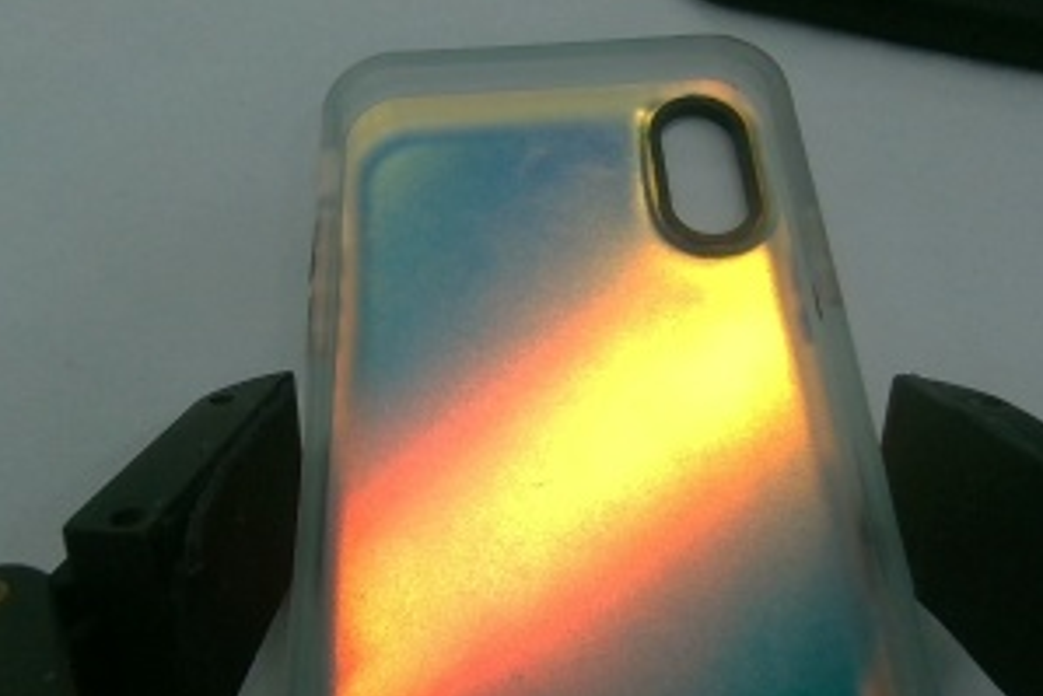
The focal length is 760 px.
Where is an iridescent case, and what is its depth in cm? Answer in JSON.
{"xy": [600, 620], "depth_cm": 7.8}
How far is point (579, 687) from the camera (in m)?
0.075
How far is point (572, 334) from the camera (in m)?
0.094
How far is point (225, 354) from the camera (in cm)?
11.5
